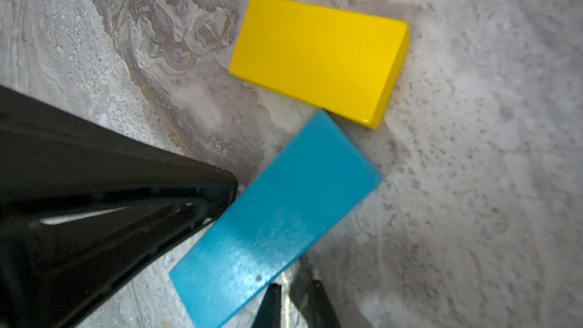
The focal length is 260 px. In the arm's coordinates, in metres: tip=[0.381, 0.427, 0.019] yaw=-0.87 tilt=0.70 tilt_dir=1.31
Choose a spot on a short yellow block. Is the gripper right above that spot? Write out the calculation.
Short yellow block: at (326, 56)
Going straight down, the gripper lands at: (303, 293)
Error right in the picture ~ 0.015 m
Error up in the picture ~ 0.077 m
Picture right, in the arm's axes = (cos(yaw), sin(yaw)) = (cos(-0.87), sin(-0.87)) = (0.645, -0.764)
Picture up, in the arm's axes = (-sin(yaw), cos(yaw)) = (0.764, 0.645)
Move = error right * picture right + error up * picture up = 0.015 * (0.645, -0.764) + 0.077 * (0.764, 0.645) = (0.069, 0.038) m
New position = tip + move = (0.381, 0.427) + (0.069, 0.038) = (0.450, 0.465) m
Length of the move = sqrt(0.069**2 + 0.038**2) = 0.079 m
Lined up (within 0.02 m)? 0.079 >= 0.02, so no
